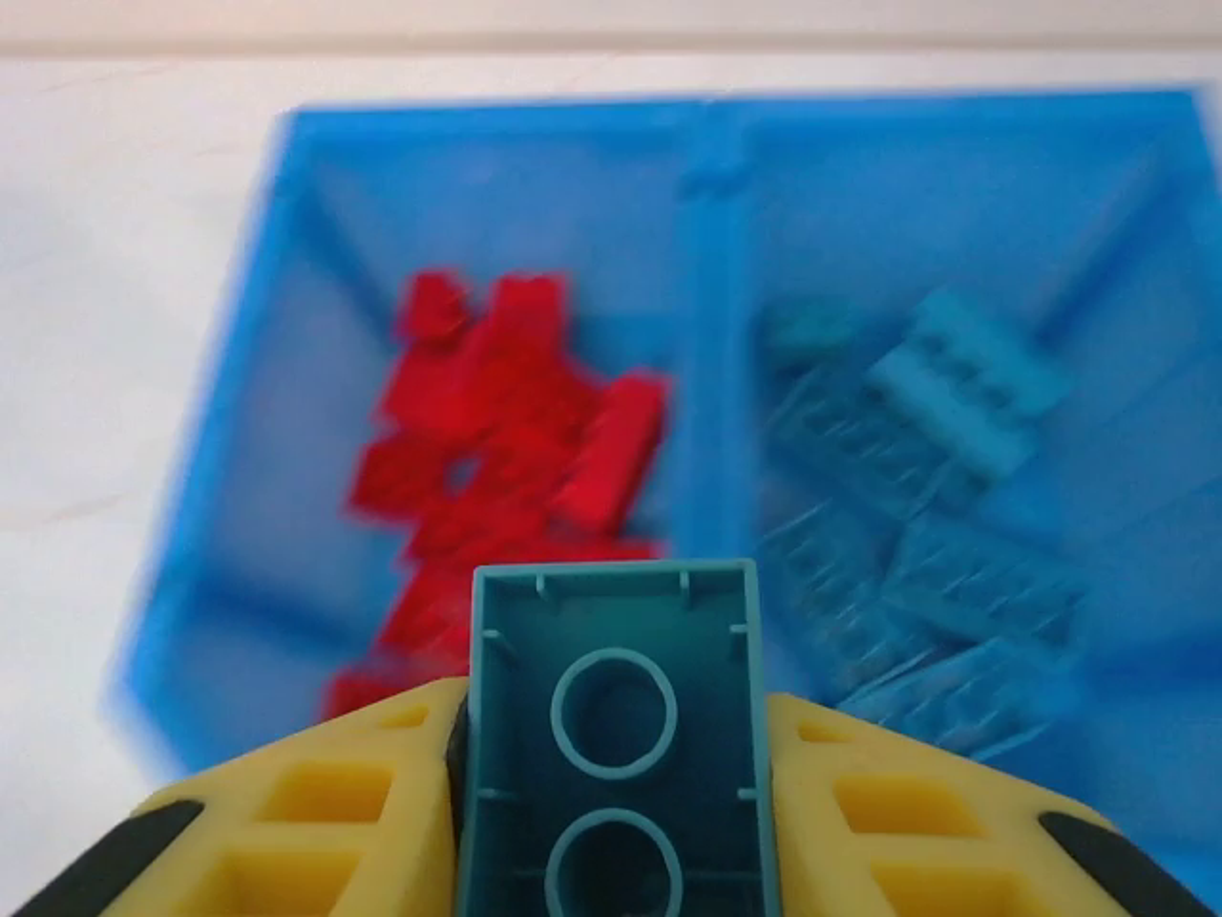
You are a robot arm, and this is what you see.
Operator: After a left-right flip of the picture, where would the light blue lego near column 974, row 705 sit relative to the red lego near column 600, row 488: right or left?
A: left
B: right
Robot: A
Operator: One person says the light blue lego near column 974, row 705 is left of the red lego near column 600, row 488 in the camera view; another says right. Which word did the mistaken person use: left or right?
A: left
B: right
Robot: A
